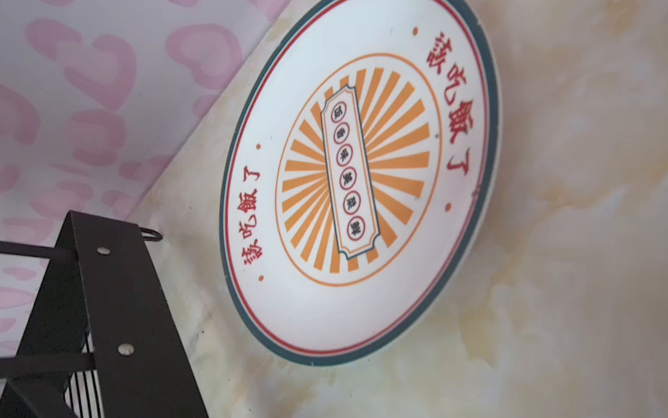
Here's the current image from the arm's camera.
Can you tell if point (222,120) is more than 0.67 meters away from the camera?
no
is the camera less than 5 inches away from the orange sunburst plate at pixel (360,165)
no
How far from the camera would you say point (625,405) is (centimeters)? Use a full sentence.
In this image, the depth of point (625,405) is roughly 9.9 centimeters.
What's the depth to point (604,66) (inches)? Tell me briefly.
Point (604,66) lies at roughly 4.9 inches from the camera.
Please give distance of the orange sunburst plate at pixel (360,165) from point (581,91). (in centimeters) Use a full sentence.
A straight line from the orange sunburst plate at pixel (360,165) to point (581,91) would be 9.6 centimeters long.
